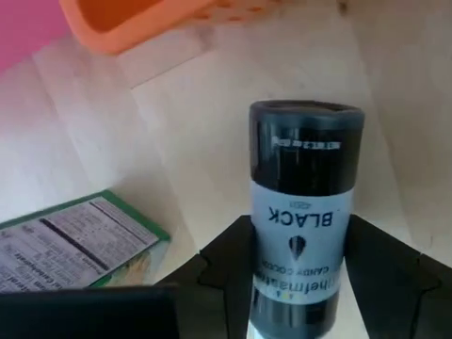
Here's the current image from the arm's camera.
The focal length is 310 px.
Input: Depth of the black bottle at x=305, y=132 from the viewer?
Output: The range from the camera to the black bottle is 74 millimetres.
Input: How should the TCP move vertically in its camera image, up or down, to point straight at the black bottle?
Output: In my own camera frame, to point at the black bottle I have to go up.
